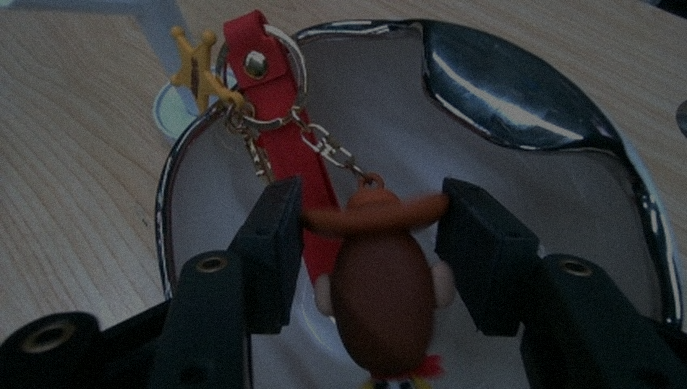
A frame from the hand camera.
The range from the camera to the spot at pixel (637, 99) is twenty-two centimetres.
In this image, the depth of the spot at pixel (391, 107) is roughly thirteen centimetres.
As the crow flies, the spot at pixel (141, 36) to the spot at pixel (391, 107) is twenty-three centimetres.
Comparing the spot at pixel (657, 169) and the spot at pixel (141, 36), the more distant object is the spot at pixel (141, 36).
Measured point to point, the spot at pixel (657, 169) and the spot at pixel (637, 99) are five centimetres apart.
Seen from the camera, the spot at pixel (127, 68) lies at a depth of twenty-five centimetres.
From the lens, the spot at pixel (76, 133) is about twenty-two centimetres away.
